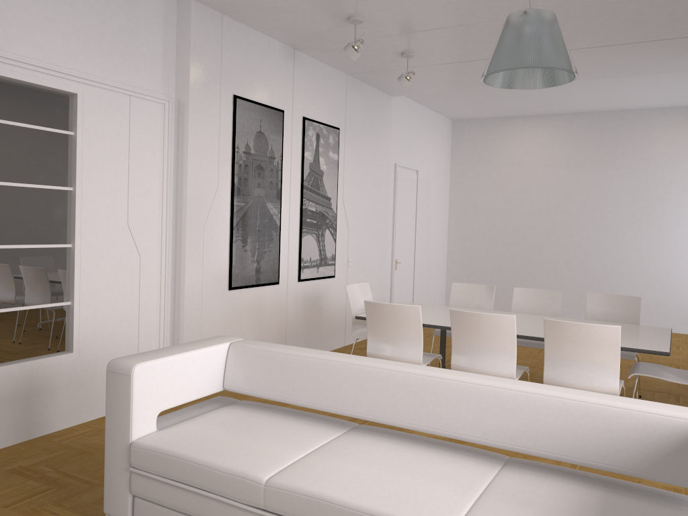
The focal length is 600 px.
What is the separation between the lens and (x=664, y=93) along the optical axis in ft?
27.5

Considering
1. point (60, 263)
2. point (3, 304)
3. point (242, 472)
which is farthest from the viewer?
point (60, 263)

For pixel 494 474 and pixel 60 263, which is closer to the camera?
pixel 494 474

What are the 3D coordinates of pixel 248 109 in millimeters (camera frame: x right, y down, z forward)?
(-894, -1272, 5560)

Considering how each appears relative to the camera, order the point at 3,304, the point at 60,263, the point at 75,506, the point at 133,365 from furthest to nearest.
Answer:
the point at 60,263 → the point at 3,304 → the point at 75,506 → the point at 133,365

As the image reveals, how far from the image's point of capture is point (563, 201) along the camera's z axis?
10.0 metres

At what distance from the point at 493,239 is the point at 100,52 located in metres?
7.80

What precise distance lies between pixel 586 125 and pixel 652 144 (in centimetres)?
104

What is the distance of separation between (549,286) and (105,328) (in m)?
7.77

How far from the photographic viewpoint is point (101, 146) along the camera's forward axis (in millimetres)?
4392

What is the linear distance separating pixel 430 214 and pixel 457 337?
6030 mm

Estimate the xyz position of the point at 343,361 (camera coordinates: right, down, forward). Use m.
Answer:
(0.00, 0.56, 2.89)

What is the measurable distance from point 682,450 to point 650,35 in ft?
14.8

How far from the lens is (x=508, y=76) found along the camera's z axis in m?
3.12

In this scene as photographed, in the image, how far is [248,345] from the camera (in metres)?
3.18

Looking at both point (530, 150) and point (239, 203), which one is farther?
point (530, 150)

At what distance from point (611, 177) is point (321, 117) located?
215 inches

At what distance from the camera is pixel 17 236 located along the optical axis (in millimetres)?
3912

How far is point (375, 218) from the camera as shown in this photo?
26.3ft

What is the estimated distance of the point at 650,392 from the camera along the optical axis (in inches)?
224

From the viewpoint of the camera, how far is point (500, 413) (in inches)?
97.8

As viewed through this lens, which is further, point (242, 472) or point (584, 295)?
point (584, 295)

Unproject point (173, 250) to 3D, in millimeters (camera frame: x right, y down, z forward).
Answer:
(-1438, 46, 5028)
